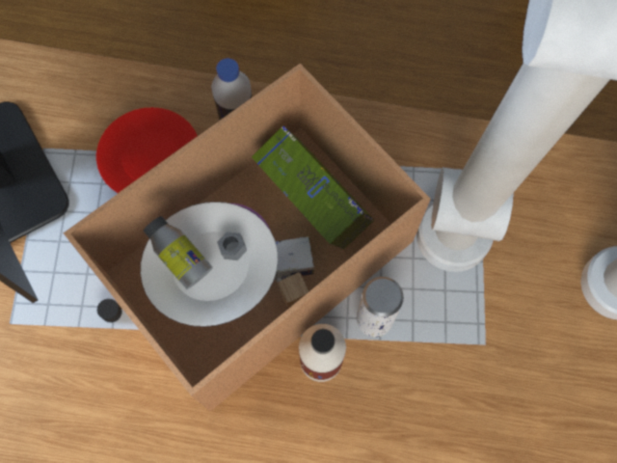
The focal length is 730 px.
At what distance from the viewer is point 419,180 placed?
111.6cm

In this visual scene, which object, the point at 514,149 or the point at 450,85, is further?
the point at 450,85

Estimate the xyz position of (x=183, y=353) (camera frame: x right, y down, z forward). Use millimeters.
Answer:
(-174, 171, 1024)

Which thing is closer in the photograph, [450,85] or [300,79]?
[300,79]

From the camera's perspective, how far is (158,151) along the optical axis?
1128 mm

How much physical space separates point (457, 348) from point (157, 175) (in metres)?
0.480

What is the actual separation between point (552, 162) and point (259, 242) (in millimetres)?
498

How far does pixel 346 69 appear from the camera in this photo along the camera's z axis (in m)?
2.105

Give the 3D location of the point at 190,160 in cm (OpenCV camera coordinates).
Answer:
(-15.7, -9.4, 97.5)

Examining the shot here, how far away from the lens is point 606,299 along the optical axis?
101.8 centimetres

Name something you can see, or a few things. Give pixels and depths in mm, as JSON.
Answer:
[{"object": "nut", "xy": [227, 241], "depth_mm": 956}, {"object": "plate", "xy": [226, 276], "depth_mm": 943}, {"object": "cap", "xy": [109, 311], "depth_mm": 1024}]

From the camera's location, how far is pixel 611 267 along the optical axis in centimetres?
100.2

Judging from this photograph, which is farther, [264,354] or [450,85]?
[450,85]

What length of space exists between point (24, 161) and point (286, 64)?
112.5 centimetres

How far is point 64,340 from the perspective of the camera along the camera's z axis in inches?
40.78

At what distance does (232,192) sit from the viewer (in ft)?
3.630

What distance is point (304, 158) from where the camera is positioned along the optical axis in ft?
3.324

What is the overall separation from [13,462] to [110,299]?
0.803 ft
